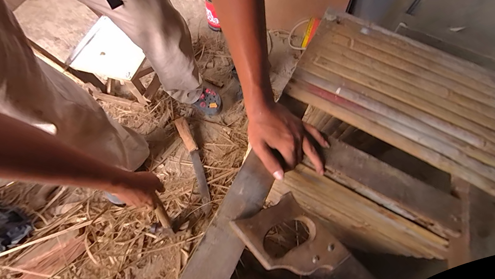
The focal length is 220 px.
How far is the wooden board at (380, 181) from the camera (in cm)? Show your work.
Edges: (319, 151), (461, 223)
Real span ≈ 27.8 cm
Apparent span = √((461 − 319)² + (223 − 151)²) = 159 px
Depth = focal length × real span ÷ apparent span = 220 × 27.8 ÷ 159 = 38.5 cm
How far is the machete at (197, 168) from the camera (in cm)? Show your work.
Edges: (179, 117), (210, 211)
Real span ≈ 37.3 cm
Apparent span = √((210 − 179)² + (211 − 117)²) = 99 px
Depth = focal length × real span ÷ apparent span = 220 × 37.3 ÷ 99 = 82.9 cm
